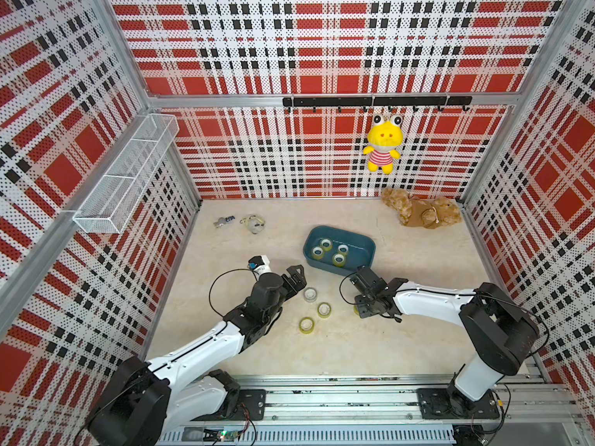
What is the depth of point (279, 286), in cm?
64.2
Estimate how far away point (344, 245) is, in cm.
106.9
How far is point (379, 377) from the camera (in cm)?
81.5
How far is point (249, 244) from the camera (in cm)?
109.7
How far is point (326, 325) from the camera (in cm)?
89.3
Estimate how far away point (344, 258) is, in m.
1.032
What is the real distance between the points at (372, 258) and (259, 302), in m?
0.474
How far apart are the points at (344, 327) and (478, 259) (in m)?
0.572
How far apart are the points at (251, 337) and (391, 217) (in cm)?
77.9
